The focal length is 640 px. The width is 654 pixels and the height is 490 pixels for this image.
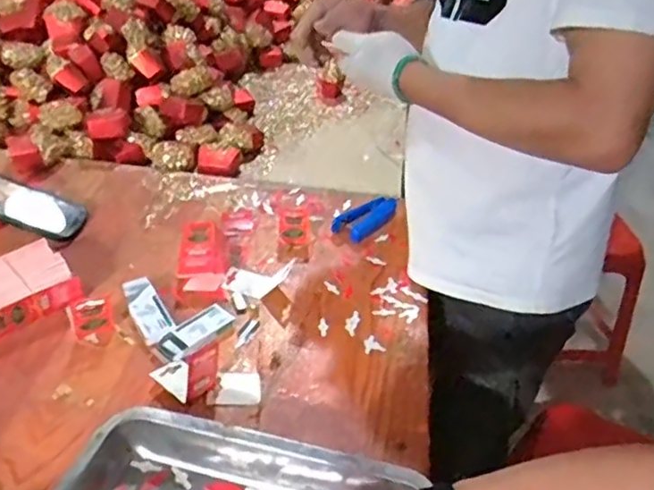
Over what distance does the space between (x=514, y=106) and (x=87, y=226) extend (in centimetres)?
68.2

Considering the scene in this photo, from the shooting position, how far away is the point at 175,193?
1.066 m

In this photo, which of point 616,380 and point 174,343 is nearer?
point 174,343

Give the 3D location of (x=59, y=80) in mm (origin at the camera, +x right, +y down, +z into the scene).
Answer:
(-472, -290, 1148)

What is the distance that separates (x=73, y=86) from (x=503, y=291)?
2.714 ft

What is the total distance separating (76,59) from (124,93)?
11.0cm

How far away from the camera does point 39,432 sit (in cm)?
68.5

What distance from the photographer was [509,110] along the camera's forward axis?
653 mm

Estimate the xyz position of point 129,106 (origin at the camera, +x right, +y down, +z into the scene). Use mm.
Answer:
(-360, -253, 1183)

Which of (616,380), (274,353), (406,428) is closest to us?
(406,428)

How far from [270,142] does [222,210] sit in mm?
288

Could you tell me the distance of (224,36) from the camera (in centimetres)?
147.0

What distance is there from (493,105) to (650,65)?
0.155 meters

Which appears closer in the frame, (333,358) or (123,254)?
(333,358)

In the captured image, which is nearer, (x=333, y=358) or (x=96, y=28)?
(x=333, y=358)

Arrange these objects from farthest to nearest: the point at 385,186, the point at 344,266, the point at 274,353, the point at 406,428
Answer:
the point at 385,186 > the point at 344,266 > the point at 274,353 > the point at 406,428

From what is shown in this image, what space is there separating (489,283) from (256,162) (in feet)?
1.630

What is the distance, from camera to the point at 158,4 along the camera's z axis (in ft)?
4.238

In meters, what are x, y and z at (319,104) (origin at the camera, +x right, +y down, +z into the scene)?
(-0.016, -0.306, 1.383)

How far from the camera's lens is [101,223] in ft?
3.335

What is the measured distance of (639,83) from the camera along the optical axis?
0.582 metres

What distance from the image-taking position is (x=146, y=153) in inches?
44.29

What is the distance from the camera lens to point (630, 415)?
170.2 cm
